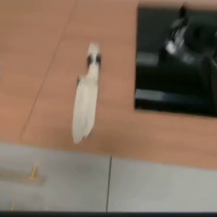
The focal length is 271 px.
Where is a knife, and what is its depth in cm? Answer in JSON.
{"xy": [85, 94], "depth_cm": 52.1}
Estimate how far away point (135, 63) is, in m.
0.597
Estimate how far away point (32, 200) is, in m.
0.398
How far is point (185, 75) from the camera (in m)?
0.568
